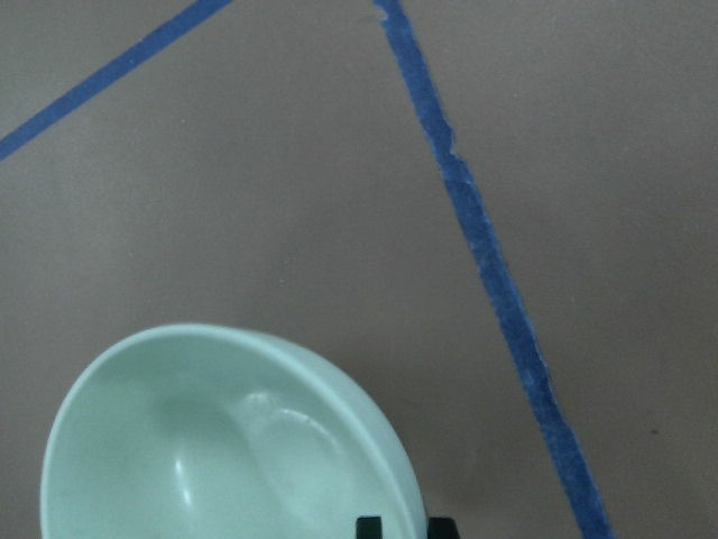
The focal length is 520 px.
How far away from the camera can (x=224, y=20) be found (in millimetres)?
216

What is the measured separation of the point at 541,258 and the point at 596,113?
0.161ft

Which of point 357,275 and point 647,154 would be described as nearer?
point 647,154

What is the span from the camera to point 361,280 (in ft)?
0.64

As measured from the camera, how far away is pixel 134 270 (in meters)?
0.23

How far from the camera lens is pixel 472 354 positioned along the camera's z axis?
18.0 centimetres

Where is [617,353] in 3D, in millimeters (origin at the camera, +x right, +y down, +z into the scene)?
(81, 27, 164)

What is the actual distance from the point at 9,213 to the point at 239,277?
141 mm

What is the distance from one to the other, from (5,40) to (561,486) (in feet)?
1.06

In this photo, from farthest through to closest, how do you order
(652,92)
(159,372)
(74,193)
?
(74,193)
(159,372)
(652,92)

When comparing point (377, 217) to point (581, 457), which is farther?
point (377, 217)

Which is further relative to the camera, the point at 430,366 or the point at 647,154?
the point at 430,366

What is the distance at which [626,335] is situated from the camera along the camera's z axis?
0.536 ft

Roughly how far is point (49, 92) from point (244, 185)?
0.401ft

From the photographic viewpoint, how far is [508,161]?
0.576 feet

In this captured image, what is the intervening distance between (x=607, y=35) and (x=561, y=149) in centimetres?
3.8

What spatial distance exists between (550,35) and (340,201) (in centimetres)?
9.1

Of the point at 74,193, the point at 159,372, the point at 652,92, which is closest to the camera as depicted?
the point at 652,92

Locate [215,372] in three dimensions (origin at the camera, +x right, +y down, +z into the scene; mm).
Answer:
(-51, 37, 184)

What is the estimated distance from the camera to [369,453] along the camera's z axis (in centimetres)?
15.9

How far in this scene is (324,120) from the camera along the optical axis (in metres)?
0.20

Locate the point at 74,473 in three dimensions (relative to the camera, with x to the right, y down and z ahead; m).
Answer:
(-0.101, 0.072, 0.182)

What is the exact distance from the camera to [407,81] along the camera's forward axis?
18.8 centimetres
